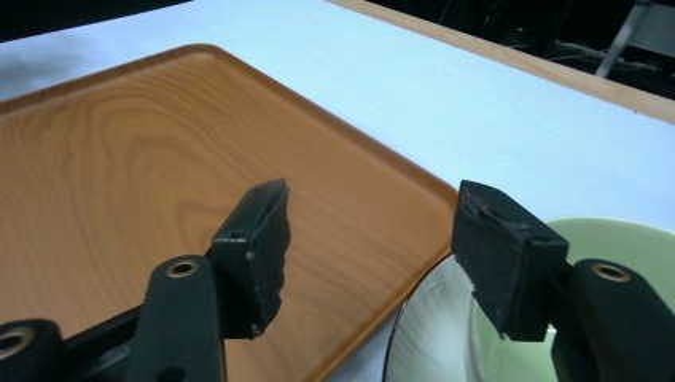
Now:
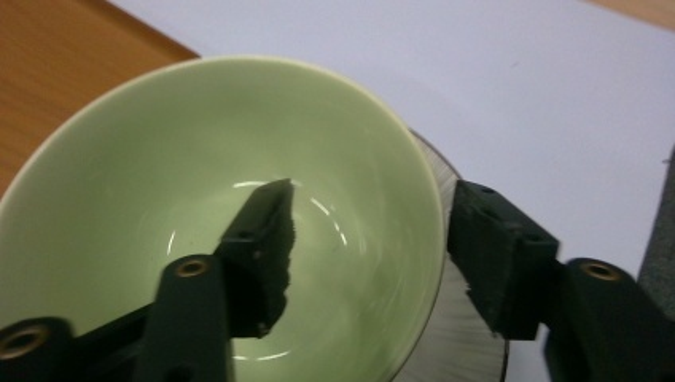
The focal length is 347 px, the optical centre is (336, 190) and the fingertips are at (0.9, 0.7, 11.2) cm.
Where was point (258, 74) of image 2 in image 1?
[626, 234]
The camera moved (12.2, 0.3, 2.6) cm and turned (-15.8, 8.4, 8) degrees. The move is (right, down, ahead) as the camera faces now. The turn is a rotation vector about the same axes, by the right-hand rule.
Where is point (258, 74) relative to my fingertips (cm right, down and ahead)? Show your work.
Same point in image 1: (626, 234)
Lens distortion: small
With the camera's turn undone = (626, 234) rotated by (15.8, -8.4, -8) degrees = (549, 104)
Parallax in x = 549 - 258 = 291 px
Pixels from centre = 549 - 336 = 213 px
Depth = (focal length * move right - pixels from centre * move ahead) / parallax = (347 * 12.2 - 213 * 2.6) / 291 = (4233.4 - 553.8) / 291 = 3679.6 / 291 = 12.6 cm
Right of the camera = (x - centre x) * depth / focal length = (258 - 336) * 12.6 / 347 = -2.8 cm
Down from the camera = (y - centre y) * depth / focal length = (74 - 190) * 12.6 / 347 = -4.2 cm
Offset = (right, down, depth) - fingertips = (-2.8, -4.2, 12.6) - (0.9, 0.7, 11.2) = (-3.7, -4.9, 1.4) cm
Between the fingers? no
